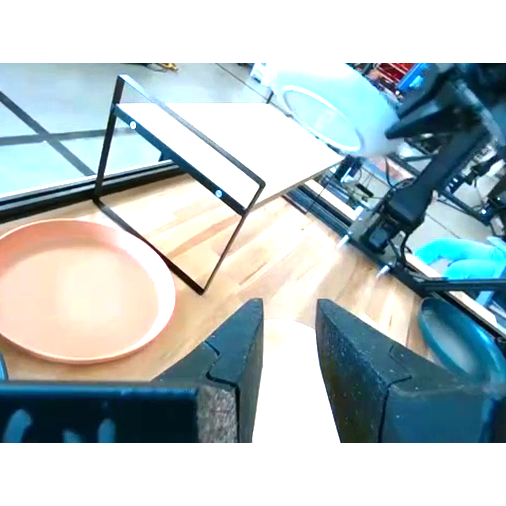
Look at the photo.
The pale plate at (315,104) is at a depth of 39.6 cm.
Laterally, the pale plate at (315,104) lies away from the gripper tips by 5.0 cm right.
